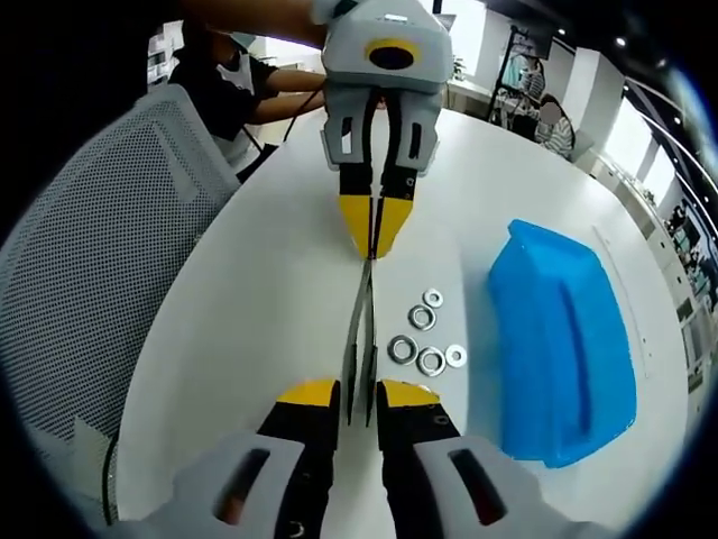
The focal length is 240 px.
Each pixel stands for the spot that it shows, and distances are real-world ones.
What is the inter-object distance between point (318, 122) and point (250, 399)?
0.438m

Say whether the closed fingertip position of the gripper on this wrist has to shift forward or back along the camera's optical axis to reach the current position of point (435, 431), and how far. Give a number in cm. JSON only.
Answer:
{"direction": "back", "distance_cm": 6.3}

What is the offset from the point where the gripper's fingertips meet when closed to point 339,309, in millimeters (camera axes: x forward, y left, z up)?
(31, 18, 39)

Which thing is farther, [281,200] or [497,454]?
[281,200]

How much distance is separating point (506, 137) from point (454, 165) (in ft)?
1.254

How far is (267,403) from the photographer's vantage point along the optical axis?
11.5cm

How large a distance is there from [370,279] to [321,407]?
0.350 feet

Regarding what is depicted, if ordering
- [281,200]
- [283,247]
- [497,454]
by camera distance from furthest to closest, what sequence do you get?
[281,200]
[283,247]
[497,454]

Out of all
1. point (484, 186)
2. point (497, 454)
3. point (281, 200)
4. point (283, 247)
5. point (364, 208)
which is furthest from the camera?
point (484, 186)

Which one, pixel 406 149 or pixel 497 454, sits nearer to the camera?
pixel 497 454

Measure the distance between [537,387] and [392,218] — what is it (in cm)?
14.2

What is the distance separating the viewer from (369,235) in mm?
166

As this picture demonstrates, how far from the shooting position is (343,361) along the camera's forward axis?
0.135m

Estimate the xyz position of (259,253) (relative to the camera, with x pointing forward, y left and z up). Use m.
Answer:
(0.179, 0.081, 0.017)

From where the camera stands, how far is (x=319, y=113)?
0.409 meters

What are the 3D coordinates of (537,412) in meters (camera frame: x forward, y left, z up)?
(0.083, -0.095, -0.073)

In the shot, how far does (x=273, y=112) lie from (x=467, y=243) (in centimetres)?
55.2

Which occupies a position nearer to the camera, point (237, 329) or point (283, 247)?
point (237, 329)

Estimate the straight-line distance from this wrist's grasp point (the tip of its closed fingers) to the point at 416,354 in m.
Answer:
0.036

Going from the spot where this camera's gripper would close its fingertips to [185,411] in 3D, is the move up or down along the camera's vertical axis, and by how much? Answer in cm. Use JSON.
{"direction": "down", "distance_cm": 2.5}

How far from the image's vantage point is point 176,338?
129mm

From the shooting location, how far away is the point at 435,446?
0.175 ft

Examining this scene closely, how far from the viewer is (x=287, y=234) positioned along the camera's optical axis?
0.193m

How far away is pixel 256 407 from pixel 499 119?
2521 millimetres

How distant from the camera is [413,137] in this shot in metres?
0.138

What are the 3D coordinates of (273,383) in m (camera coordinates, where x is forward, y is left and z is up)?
(0.123, 0.051, -0.064)

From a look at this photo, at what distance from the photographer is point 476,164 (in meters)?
0.317
